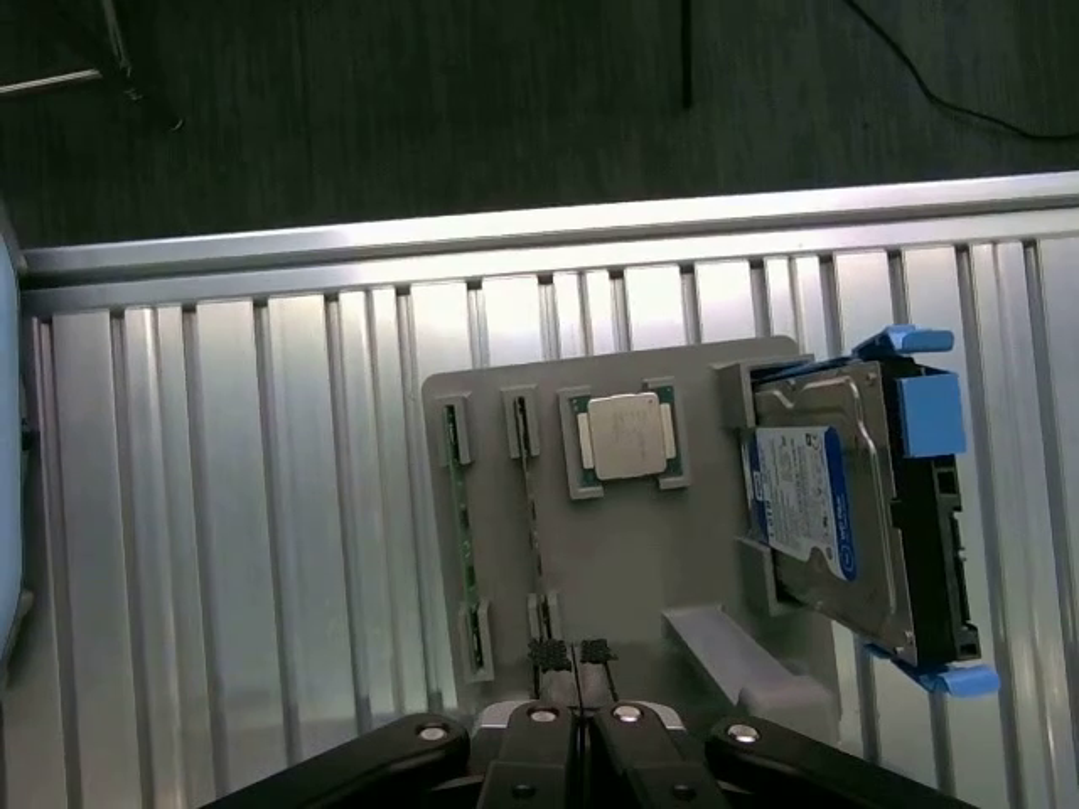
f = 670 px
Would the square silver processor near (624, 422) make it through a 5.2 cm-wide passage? yes
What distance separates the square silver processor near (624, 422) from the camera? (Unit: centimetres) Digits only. 34.8
